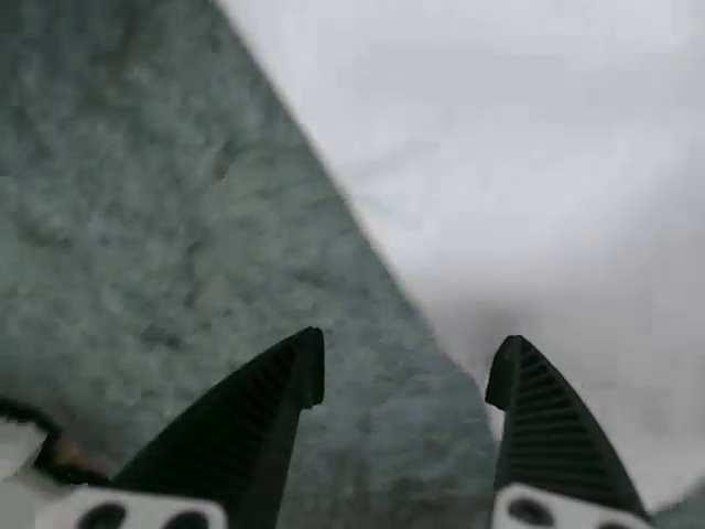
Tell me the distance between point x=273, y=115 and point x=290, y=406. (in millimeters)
73 mm.

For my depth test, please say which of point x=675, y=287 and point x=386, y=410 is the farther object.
Point x=386, y=410.

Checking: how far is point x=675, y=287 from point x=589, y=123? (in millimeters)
53 mm.

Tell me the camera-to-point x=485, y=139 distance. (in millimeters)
123 mm.

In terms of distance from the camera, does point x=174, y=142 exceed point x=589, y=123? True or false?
True.

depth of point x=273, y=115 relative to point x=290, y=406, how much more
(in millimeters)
22 mm.

